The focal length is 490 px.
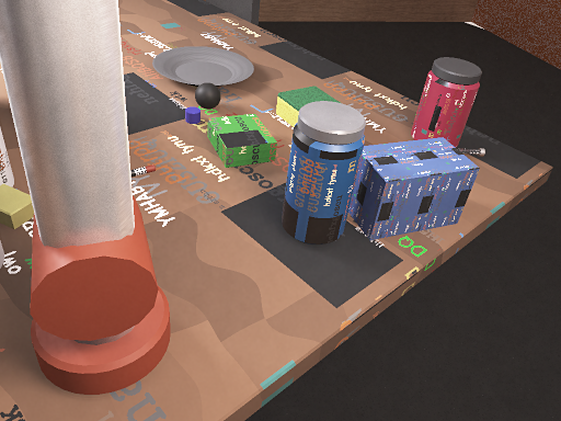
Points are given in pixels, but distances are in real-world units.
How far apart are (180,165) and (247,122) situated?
0.11 m

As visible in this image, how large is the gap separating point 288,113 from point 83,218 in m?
0.49

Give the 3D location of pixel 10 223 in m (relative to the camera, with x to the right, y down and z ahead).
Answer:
(-0.274, 0.012, 0.510)

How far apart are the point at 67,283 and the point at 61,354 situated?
3.31 inches

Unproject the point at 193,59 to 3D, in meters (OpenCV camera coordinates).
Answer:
(-0.159, -0.276, 0.902)

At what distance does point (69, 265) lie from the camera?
0.31 m

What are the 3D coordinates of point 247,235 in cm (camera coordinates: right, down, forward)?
(-3.7, 2.7, 54.4)

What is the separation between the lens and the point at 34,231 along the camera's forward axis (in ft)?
1.15

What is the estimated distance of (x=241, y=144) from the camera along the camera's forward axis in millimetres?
636

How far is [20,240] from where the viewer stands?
1.651 ft

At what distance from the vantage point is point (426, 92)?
2.316 ft

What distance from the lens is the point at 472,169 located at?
21.52 inches

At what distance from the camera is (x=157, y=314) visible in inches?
15.90

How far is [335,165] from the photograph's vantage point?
0.47 metres

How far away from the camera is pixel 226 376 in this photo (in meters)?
0.41
